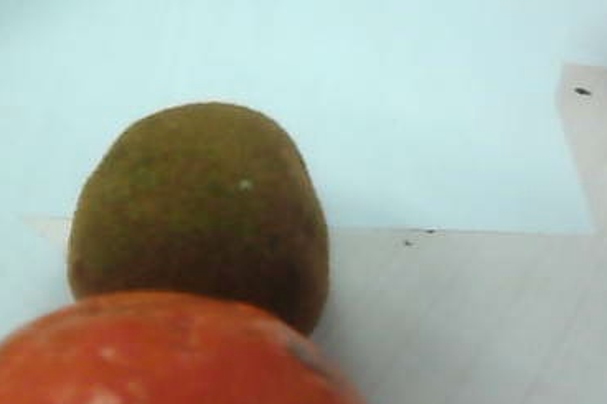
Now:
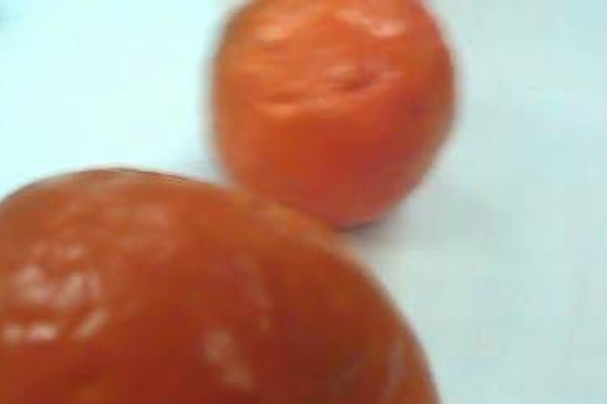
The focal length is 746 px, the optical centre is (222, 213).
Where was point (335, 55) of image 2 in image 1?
out of view
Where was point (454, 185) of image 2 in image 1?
out of view
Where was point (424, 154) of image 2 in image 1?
out of view
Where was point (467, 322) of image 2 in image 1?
out of view
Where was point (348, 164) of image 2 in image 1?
out of view
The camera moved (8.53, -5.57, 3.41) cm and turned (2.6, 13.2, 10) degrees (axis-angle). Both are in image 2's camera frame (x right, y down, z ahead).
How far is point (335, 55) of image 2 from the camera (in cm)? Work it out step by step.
Match in image 1: out of view, so can't triangulate
Estimated depth ≈ 18.9 cm
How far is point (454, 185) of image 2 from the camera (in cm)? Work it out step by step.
Match in image 1: out of view, so can't triangulate
Estimated depth ≈ 25.1 cm
